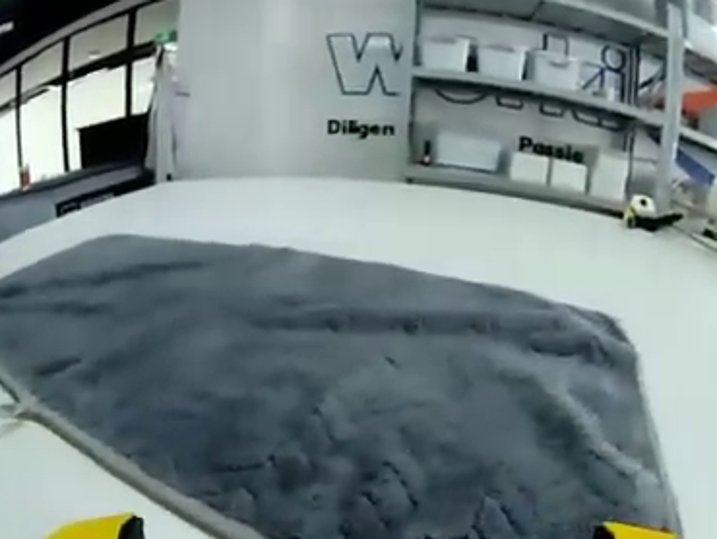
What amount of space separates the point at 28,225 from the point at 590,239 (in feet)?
8.907

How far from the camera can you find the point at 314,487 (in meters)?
0.155

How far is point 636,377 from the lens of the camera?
0.802 feet

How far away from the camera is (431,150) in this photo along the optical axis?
2.389 meters

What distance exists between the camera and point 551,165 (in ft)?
7.219

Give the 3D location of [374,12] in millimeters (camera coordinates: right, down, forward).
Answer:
(107, -1780, 2412)

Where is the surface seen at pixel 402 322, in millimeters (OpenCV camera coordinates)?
(33, 40, 306)

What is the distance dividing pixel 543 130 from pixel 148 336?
277.4 cm

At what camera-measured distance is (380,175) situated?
277.5 cm

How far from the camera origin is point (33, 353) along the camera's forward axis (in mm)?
248

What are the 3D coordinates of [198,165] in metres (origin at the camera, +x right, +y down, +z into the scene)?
(-1.137, -0.782, 2.747)

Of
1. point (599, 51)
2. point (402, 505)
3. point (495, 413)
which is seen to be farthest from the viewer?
point (599, 51)

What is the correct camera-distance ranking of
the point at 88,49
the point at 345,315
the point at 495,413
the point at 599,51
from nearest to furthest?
the point at 495,413 < the point at 345,315 < the point at 599,51 < the point at 88,49

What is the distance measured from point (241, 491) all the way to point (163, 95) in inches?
113.66

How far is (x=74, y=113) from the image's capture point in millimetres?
3447

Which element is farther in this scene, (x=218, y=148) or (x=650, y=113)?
(x=218, y=148)

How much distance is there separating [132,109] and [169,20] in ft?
3.085

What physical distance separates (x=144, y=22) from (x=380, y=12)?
2351mm

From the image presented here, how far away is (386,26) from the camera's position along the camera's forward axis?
2.434 m

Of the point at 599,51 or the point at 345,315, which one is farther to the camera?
the point at 599,51

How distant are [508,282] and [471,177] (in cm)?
195.9

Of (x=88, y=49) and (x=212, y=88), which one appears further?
(x=88, y=49)

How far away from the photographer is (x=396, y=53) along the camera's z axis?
249.0 centimetres
